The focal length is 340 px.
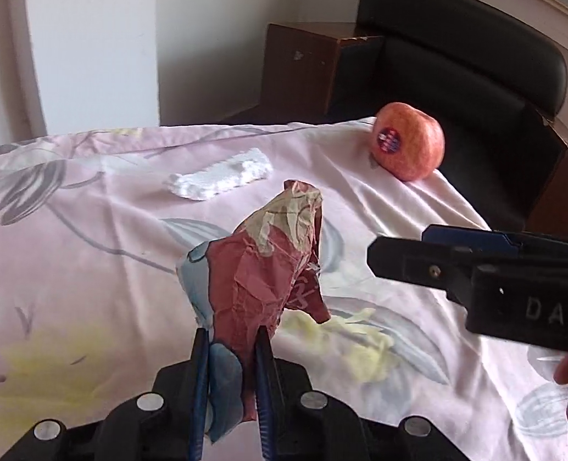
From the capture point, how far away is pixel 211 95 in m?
1.18

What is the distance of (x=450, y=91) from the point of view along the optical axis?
918 millimetres

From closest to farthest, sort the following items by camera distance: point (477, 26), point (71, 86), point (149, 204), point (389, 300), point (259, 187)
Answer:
1. point (389, 300)
2. point (149, 204)
3. point (259, 187)
4. point (71, 86)
5. point (477, 26)

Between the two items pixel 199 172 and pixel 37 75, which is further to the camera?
pixel 37 75

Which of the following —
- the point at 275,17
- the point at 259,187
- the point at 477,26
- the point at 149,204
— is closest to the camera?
the point at 149,204

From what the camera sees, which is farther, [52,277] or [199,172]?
[199,172]

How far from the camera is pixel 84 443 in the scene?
57mm

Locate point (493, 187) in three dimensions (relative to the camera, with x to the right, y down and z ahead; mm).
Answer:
(513, -109, 707)

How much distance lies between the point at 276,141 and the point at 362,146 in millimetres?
98

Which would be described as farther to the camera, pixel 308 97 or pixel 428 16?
pixel 428 16

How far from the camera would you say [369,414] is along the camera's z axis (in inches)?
6.17

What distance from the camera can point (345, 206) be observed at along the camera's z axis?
11.40 inches

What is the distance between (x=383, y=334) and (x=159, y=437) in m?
0.16

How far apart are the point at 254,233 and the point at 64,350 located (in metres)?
0.13

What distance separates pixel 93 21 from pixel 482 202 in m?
0.83

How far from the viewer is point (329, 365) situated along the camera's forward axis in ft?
0.58

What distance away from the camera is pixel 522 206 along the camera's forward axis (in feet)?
2.23

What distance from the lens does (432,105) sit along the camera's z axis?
0.96 meters

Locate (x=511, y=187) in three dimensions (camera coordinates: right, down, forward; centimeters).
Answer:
(60.3, -12.1, 74.0)

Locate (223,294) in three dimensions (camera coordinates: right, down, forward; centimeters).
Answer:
(-1.9, 2.1, 10.5)

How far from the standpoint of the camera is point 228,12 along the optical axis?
3.334 ft

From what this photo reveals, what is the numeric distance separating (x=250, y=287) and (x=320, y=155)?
0.24 meters

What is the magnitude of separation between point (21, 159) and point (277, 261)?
0.29 metres
